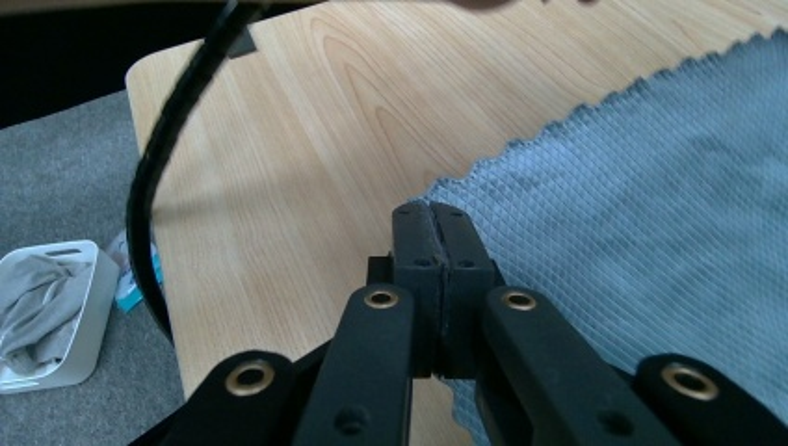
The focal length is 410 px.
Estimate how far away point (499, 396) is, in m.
0.070
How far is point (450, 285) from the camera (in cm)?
8.2
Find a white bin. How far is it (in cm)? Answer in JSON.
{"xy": [69, 372], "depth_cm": 71.3}
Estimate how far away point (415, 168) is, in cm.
22.0
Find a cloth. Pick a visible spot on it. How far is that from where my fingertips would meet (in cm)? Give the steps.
Where the fingertips would meet: at (425, 246), depth ~ 11.2 cm
Cloth: at (45, 283), depth ~ 75.7 cm
Forward = object depth - fingertip depth = 75.7 - 11.2 = 64.5 cm
Right of the fingertips ~ -66.6 cm
Down from the fingertips ~ 10.8 cm
Distance = sqrt(forward**2 + right**2 + down**2) = sqrt(64.5**2 + (-66.6)**2 + 10.8**2) = 93.3 cm
